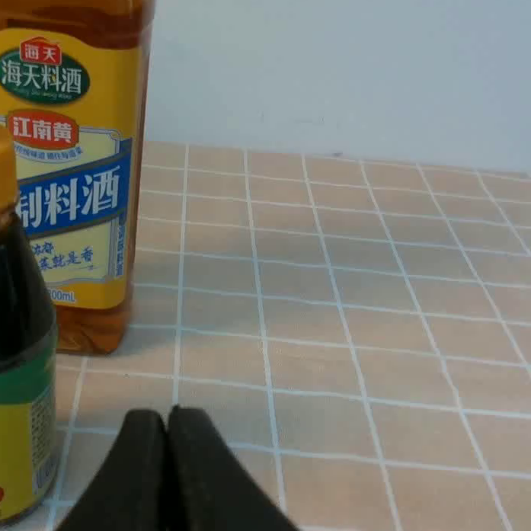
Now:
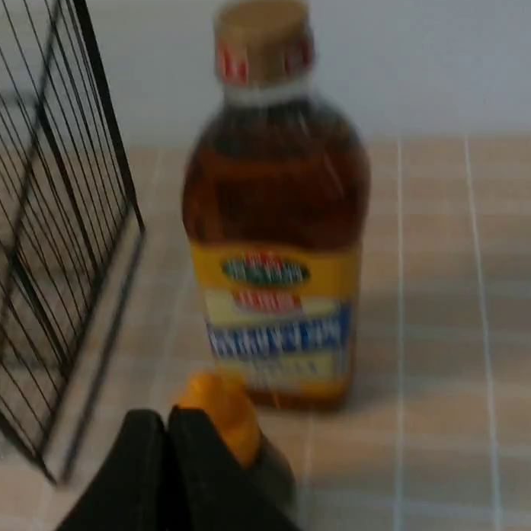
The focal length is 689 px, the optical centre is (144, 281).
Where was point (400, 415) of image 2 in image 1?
[174, 354]
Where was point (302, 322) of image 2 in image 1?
[79, 176]
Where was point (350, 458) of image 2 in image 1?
[117, 390]
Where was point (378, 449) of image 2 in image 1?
[149, 382]
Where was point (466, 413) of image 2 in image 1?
[241, 354]
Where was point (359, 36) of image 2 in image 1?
[155, 26]
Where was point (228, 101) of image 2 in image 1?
out of view
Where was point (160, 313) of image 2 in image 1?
out of view
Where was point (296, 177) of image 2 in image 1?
out of view
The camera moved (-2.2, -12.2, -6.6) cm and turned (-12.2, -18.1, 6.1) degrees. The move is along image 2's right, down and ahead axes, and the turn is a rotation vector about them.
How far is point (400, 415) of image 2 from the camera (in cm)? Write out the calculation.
Match in image 1: (174, 354)
Lens distortion: small
Corrected for the turn = (174, 354) rotated by (12.2, 18.1, -6.1) degrees = (404, 190)
Parallax in y = 190 - 415 = -225 px
Pixels from centre = 190 - 281 = -91 px
Depth = (focal length * move down - pixels from centre * move ahead) / parallax = (689 * (-12.2) - (-91) * (-6.6)) / (-225) = (-8405.8 - 600.6) / (-225) = -9006.4 / (-225) = 40.0 cm
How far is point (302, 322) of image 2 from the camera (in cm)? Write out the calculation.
Match in image 1: (79, 176)
Lens distortion: small
Corrected for the turn = (79, 176) rotated by (12.2, 18.1, -6.1) degrees = (282, 10)
Parallax in y = 10 - 322 = -312 px
Pixels from centre = 10 - 281 = -271 px
Depth = (focal length * move down - pixels from centre * move ahead) / parallax = (689 * (-12.2) - (-271) * (-6.6)) / (-312) = (-8405.8 - 1788.6) / (-312) = -10194.4 / (-312) = 32.7 cm
